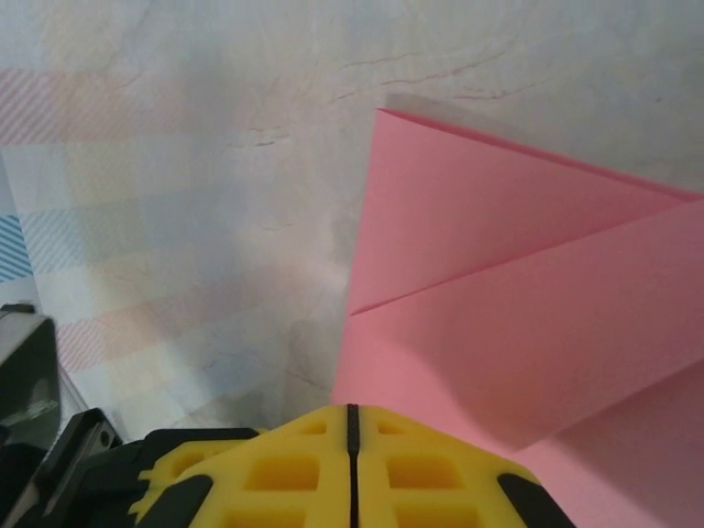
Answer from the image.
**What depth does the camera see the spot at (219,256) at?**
17.5cm

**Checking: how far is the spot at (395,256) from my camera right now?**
10.8cm

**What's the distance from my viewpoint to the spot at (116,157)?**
23.0cm

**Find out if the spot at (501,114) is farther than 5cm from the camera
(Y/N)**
Y

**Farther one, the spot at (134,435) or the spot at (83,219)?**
the spot at (134,435)

